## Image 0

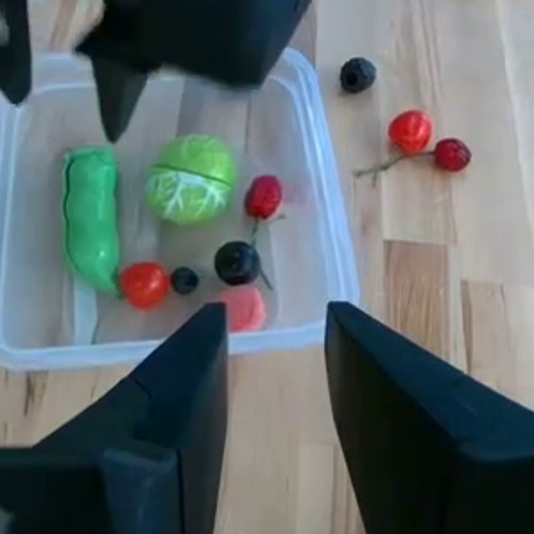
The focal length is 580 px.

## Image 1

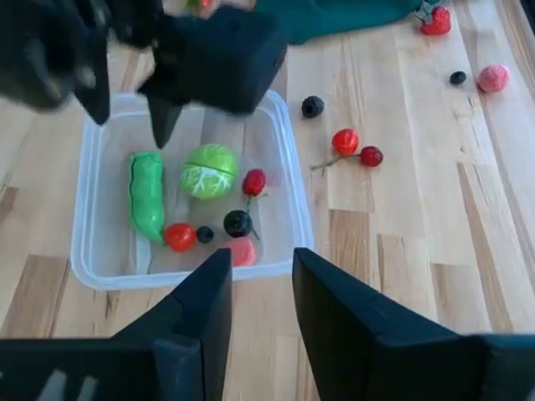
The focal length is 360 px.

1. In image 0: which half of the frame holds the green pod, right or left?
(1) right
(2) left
(2) left
